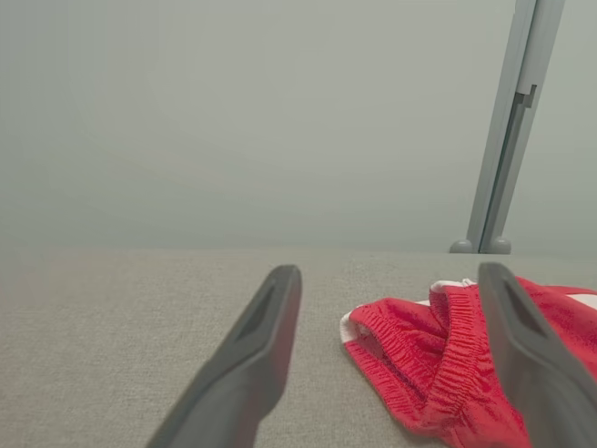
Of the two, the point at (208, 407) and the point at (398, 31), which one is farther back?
point at (398, 31)
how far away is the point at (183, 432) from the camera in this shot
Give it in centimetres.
6.8
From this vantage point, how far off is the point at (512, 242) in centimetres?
74.3
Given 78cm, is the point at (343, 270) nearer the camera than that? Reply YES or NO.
YES.
